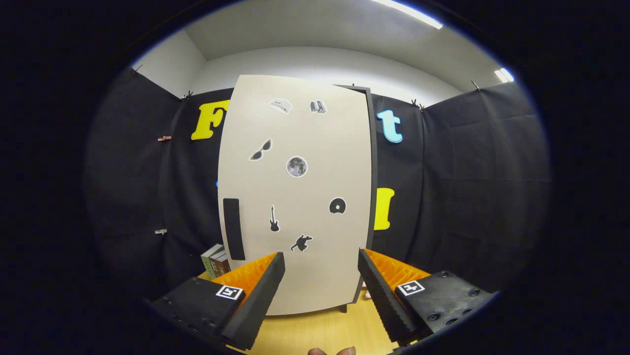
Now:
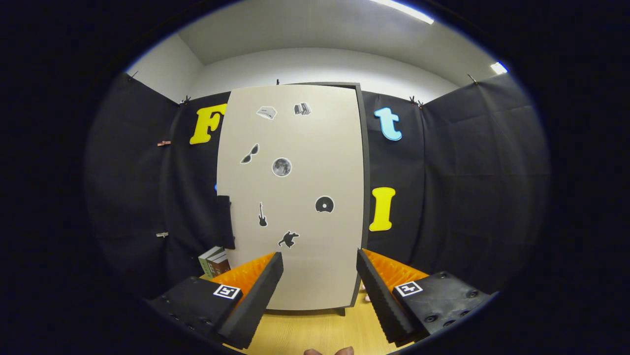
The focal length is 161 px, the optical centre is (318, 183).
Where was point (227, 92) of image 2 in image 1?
[230, 89]
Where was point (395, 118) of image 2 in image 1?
[397, 121]
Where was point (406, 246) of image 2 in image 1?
[402, 246]
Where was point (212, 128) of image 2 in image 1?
[215, 124]
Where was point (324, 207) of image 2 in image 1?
[337, 208]
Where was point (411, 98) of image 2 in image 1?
[413, 101]
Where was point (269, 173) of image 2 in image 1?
[283, 172]
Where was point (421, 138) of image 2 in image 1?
[420, 141]
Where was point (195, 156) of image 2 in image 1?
[196, 152]
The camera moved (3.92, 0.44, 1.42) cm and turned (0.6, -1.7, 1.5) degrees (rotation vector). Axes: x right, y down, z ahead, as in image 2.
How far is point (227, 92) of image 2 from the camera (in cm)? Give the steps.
Same point in image 1: (230, 89)
Lens distortion: too large to triangulate
Depth: about 84.8 cm
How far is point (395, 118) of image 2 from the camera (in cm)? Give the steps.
Same point in image 1: (397, 121)
Lens distortion: too large to triangulate
Depth: about 98.7 cm
